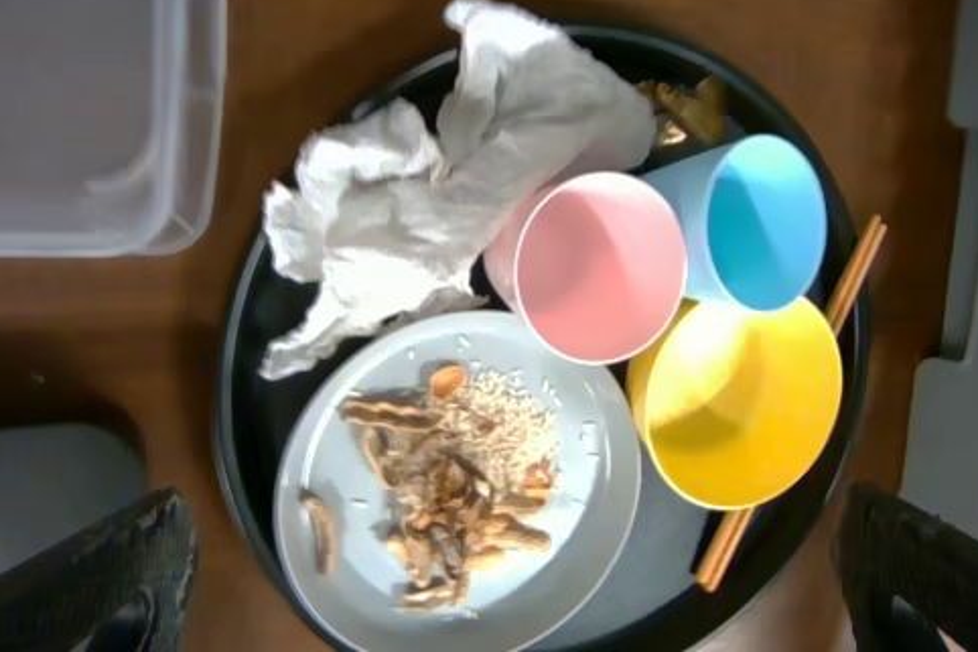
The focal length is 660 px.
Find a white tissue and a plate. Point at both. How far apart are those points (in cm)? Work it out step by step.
White tissue: pixel (384, 224), depth ≈ 29.0 cm
Plate: pixel (532, 592), depth ≈ 35.8 cm
Offset in the image plane ≈ 20.5 cm
Depth offset = 35.8 − 29.0 = 6.8 cm
Total distance = √(offset in the image plane² + depth offset²) = √(20.5² + 6.8²) = 21.6 cm
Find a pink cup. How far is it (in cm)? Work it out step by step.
Position in the image: (587, 263)
Edge pixels: (532, 327), (661, 197)
Size in pixels = √((661 − 532)² + (327 − 197)²) = 183 px
Actual size ≈ 7.5 cm
Distance = focal length × actual size ÷ size in pixels = 660 × 7.5 ÷ 183 = 27.0 cm
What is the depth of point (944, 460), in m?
0.415
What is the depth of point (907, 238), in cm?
42.4
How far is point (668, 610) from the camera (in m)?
0.399
